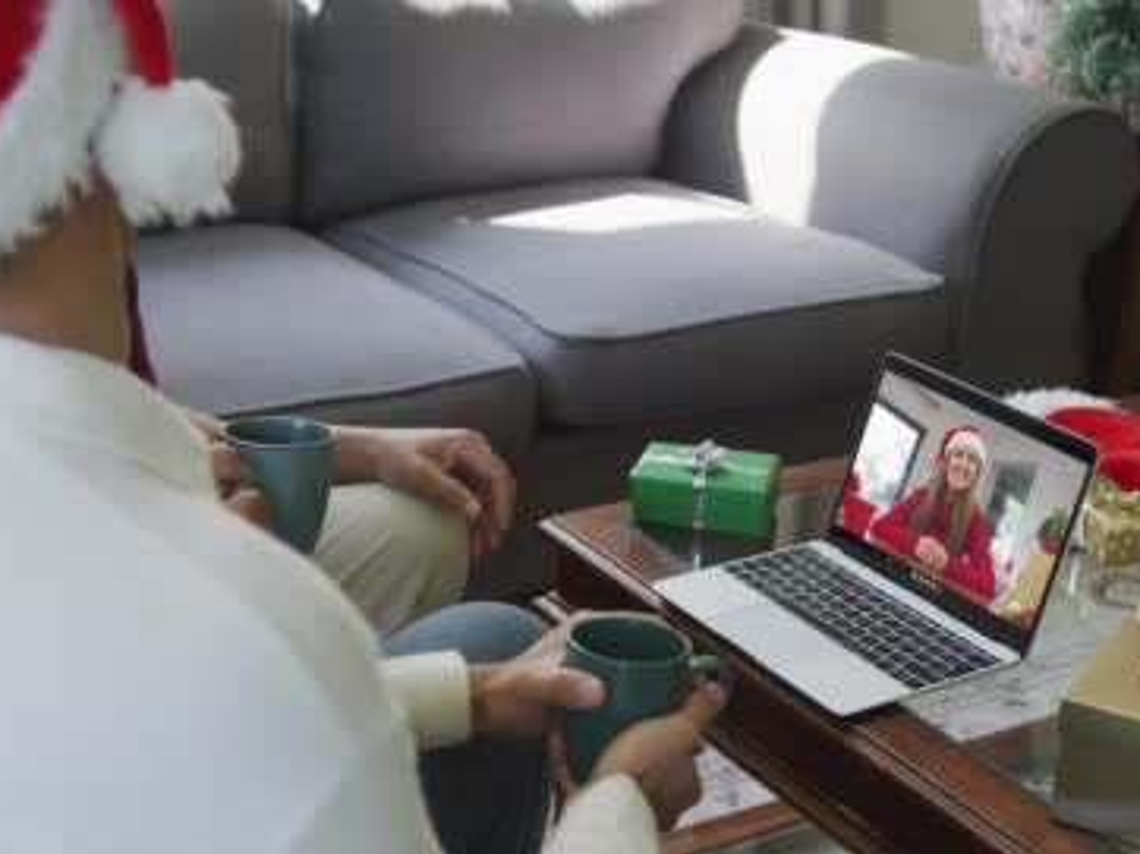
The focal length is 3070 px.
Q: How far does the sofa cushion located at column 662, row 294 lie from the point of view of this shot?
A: ~3.43 metres.
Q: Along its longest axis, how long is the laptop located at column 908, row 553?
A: ~0.32 metres.
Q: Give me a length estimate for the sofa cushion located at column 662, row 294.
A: ~0.70 metres.
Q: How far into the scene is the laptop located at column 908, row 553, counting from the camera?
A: ~2.60 metres.
